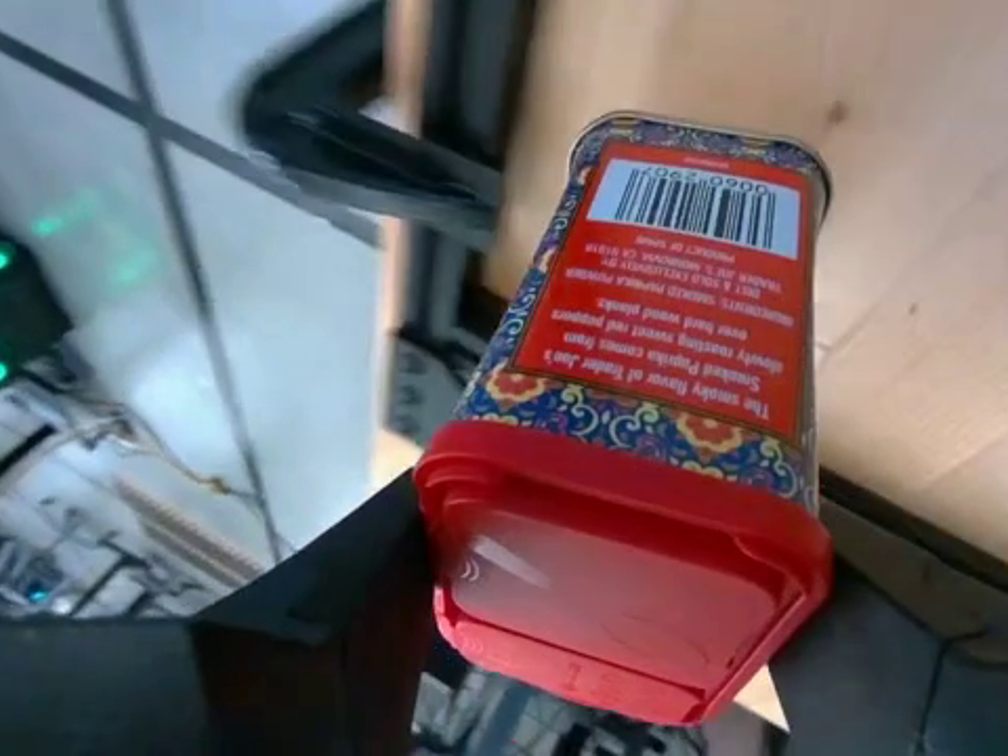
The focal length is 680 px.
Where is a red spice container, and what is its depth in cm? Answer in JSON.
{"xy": [618, 469], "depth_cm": 6.9}
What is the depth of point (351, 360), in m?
1.897
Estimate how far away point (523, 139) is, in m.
0.175
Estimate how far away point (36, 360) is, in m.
2.649
